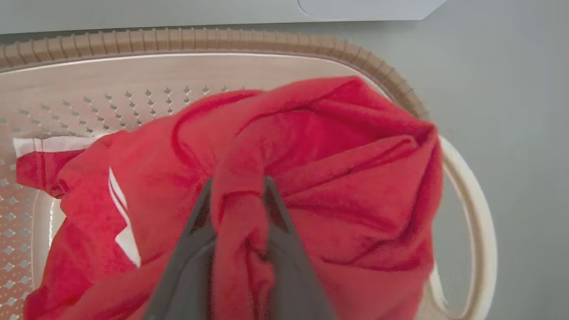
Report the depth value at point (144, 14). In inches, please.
It's about 10.5 in away.
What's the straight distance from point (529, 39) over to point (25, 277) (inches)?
roughly 24.7 in
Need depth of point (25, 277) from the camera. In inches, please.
It's roughly 9.1 in from the lens.
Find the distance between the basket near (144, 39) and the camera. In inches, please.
Approximately 6.3 in.
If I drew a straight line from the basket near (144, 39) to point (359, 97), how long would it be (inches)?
Looks like 4.5 in.
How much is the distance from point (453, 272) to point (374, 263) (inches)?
12.2 in or so.
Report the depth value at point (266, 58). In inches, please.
I'd say 7.3 in.
